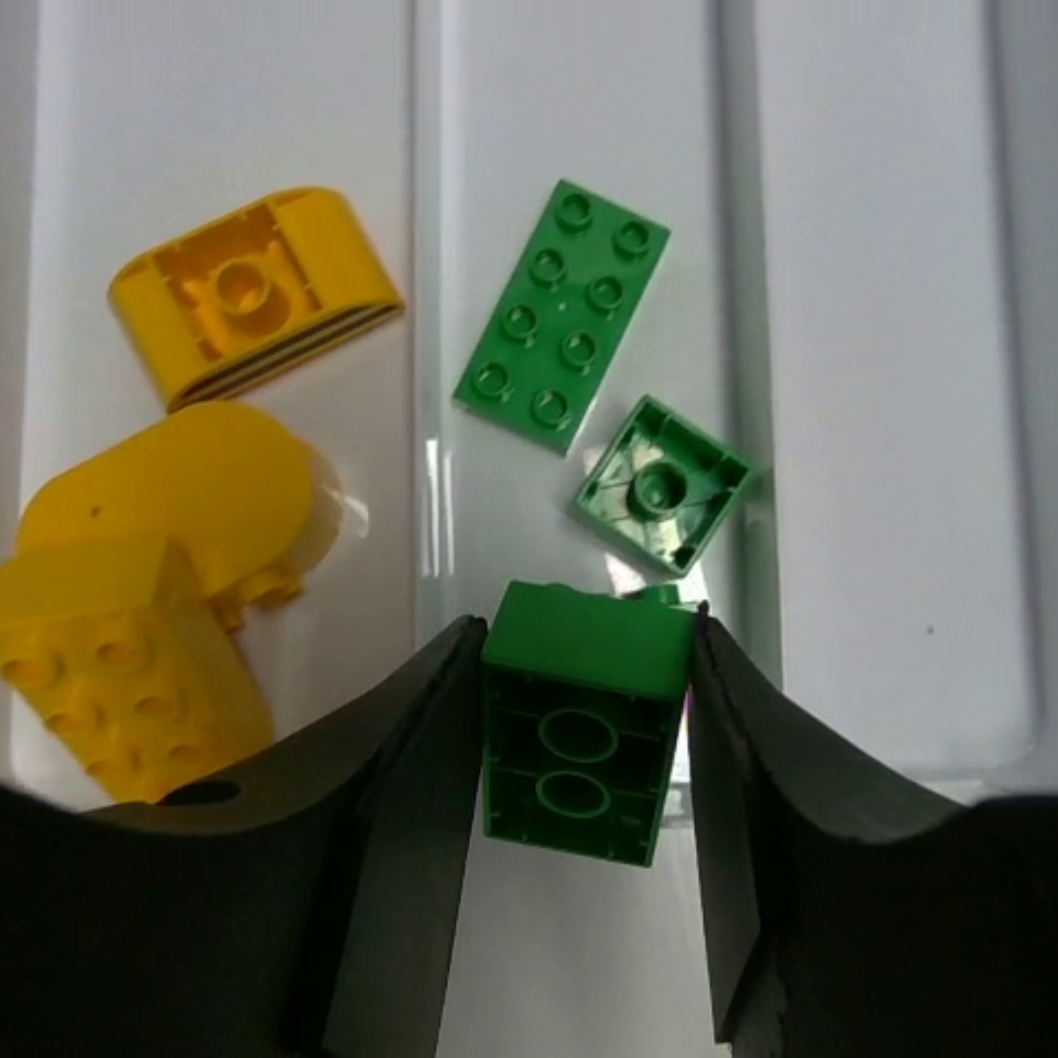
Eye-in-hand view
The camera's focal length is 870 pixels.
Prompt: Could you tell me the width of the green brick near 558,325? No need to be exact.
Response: 31 millimetres.

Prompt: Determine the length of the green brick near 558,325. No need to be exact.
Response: 63 millimetres.

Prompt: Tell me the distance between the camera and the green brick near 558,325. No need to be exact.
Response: 215 millimetres.

